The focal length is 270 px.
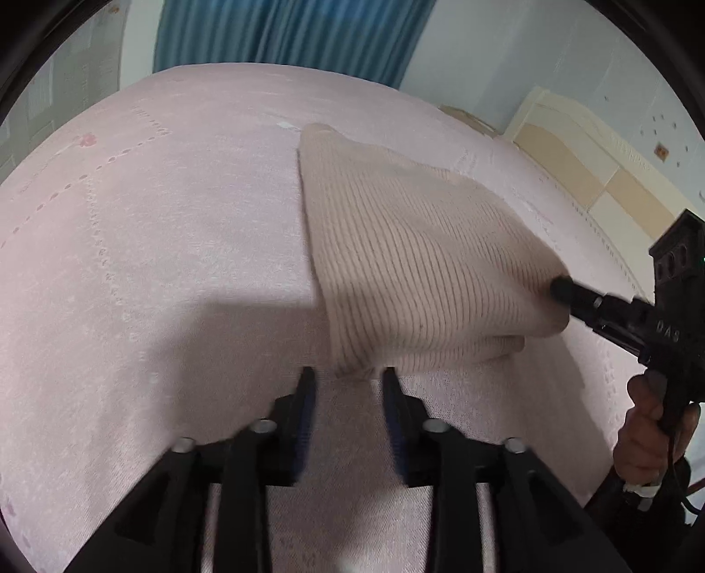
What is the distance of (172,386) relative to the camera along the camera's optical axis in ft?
0.42

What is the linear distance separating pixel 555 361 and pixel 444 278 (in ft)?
0.70

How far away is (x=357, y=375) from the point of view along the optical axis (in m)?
0.16

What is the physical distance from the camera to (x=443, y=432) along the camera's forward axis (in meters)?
0.07

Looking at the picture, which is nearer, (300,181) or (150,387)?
(150,387)

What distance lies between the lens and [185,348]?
143 mm

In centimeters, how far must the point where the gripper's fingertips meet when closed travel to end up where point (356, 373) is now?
2.9

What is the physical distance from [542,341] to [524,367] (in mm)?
69

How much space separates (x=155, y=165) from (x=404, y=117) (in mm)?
707

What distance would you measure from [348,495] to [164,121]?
56.9cm

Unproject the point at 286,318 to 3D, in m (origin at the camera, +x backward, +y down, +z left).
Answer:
(-0.176, 0.008, 0.041)

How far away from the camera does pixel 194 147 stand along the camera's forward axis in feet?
0.90

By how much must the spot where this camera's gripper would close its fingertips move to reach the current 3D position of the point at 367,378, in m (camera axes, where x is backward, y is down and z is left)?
(-0.034, 0.010, -0.012)

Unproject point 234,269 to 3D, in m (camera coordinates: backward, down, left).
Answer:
(-0.187, -0.027, 0.084)

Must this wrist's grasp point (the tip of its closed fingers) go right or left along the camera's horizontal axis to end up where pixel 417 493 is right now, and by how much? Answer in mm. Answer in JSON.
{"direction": "right", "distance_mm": 41}

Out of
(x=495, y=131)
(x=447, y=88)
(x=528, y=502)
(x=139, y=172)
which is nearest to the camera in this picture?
(x=528, y=502)

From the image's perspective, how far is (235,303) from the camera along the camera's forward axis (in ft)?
0.56

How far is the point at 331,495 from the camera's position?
0.387ft

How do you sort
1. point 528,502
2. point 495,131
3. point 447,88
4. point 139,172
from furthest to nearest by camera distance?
point 447,88 > point 495,131 > point 139,172 > point 528,502

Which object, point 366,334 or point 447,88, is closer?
point 366,334

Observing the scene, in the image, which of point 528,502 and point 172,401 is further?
point 172,401

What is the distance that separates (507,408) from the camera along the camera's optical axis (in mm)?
177

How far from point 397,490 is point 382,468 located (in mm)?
17

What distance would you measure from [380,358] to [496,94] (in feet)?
8.38

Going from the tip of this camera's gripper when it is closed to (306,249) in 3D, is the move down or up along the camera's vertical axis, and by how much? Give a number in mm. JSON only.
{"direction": "up", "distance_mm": 81}

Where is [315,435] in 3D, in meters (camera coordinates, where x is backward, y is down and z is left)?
(-0.136, 0.071, 0.018)

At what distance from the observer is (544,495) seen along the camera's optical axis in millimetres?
45
